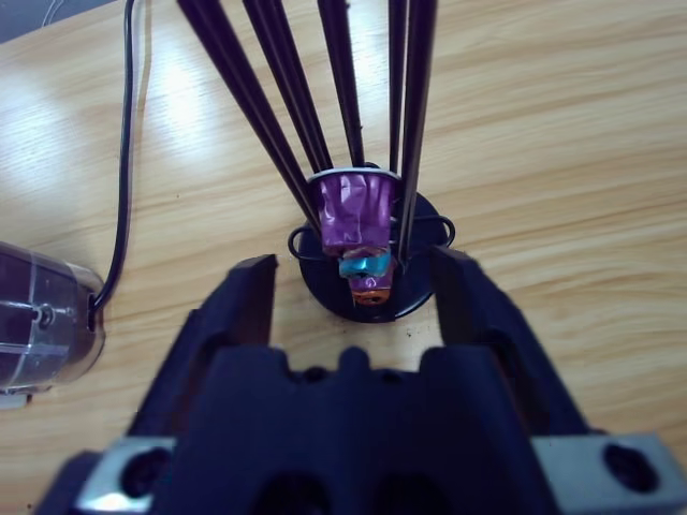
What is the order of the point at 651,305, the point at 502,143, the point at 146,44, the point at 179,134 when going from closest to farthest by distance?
the point at 651,305
the point at 502,143
the point at 179,134
the point at 146,44

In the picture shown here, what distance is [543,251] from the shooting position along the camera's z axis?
0.749 ft

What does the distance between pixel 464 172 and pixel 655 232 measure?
140 mm

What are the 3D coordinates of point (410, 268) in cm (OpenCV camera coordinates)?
(4.1, -0.2, 22.5)

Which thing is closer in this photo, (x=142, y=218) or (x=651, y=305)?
(x=651, y=305)

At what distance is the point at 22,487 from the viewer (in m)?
0.22

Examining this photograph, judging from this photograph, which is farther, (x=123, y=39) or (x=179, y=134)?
(x=123, y=39)

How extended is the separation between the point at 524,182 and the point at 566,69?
4.50 inches

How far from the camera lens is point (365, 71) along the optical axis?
11.22 inches

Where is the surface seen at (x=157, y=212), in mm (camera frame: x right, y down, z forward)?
(-166, -50, 271)

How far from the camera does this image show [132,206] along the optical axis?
0.27 metres

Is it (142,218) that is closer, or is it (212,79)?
(142,218)

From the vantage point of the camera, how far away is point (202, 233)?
261 mm

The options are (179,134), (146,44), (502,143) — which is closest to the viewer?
(502,143)

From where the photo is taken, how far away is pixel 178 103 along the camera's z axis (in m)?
0.30

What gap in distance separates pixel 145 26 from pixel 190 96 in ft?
0.40

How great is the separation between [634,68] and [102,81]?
49.4 cm

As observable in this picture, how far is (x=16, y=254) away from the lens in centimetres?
19.8

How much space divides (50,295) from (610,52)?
0.47 m

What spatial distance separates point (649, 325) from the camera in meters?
0.21

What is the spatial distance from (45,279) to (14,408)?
121mm

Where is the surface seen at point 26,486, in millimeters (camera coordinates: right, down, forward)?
(-245, 161, 223)

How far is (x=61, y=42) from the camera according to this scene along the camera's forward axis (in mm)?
341
